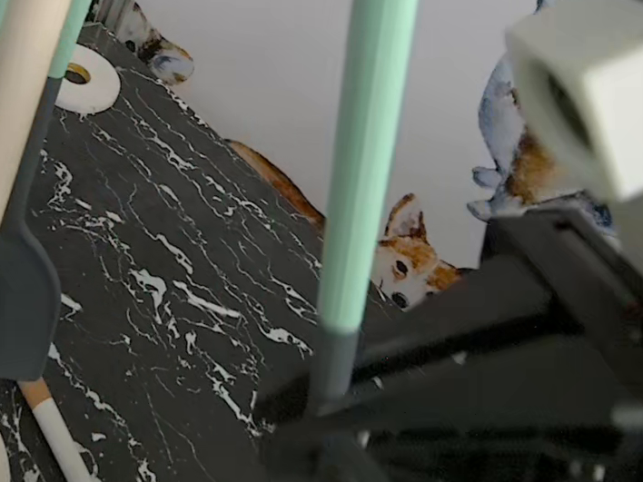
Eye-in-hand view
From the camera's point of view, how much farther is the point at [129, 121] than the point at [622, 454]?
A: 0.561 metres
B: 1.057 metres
A
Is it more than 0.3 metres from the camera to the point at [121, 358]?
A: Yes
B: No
A
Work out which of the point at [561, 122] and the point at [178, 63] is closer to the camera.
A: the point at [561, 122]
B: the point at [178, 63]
A
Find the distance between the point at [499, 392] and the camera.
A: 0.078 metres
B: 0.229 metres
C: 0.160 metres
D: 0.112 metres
C
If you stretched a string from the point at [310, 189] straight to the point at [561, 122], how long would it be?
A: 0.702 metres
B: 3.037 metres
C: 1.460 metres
A
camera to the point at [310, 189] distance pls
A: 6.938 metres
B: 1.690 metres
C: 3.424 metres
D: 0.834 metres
D
